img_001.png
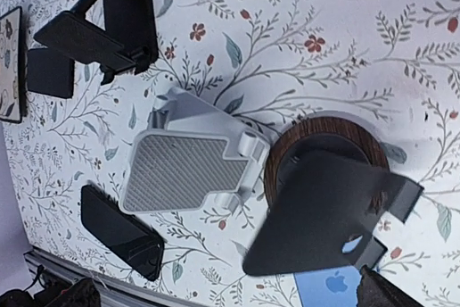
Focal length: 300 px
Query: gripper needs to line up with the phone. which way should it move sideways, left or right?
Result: Left.
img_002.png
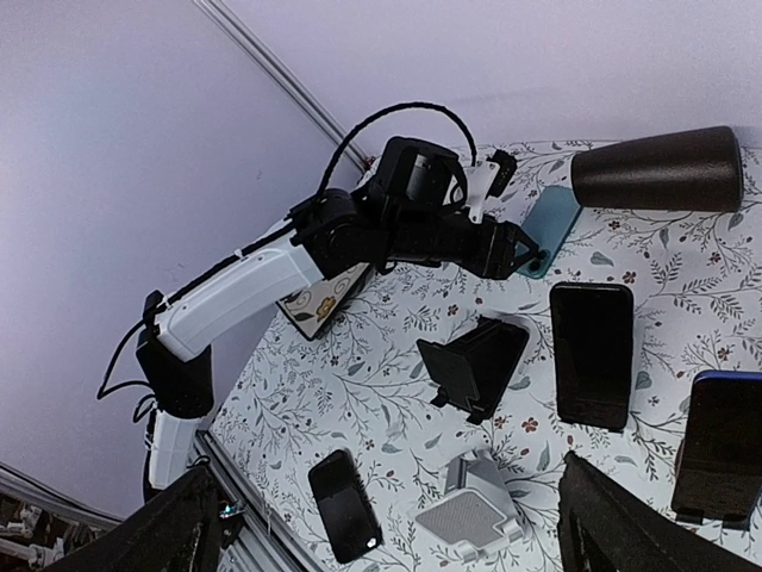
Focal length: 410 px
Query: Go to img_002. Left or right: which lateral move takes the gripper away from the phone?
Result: Left.
